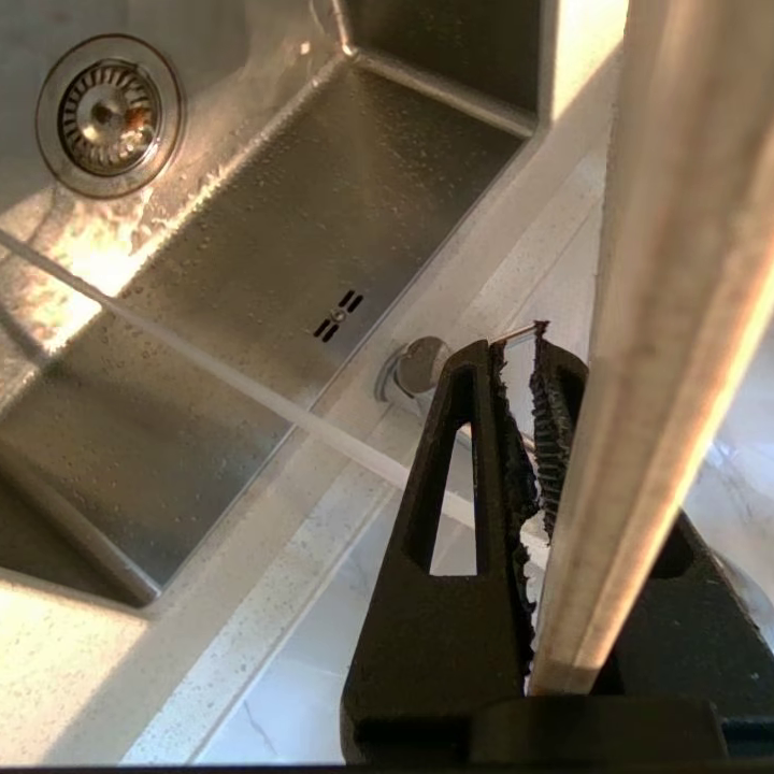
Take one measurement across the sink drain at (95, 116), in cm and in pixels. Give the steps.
Physical size ~ 10.6 cm
Edge pixels: (37, 116), (181, 116)
Size in the image = 181 - 37 = 144 px
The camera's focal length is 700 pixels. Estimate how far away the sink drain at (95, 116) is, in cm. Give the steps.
Distance = focal length * physical size / size in the image = 700 * 10.6 / 144 = 51.5 cm
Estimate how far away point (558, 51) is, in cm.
54.0
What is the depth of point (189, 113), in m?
0.541
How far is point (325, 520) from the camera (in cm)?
56.8
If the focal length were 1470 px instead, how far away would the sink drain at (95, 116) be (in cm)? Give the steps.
Distance = focal length * physical size / size in the image = 1470 * 10.6 / 144 = 108.2 cm
